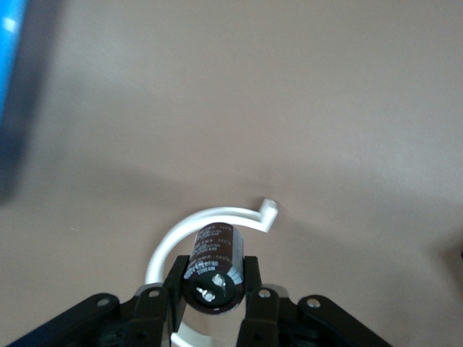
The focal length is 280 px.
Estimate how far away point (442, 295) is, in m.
0.30
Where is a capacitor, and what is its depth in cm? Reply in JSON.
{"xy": [213, 277], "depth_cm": 12.7}
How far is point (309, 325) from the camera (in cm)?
10.2
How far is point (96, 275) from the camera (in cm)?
29.8
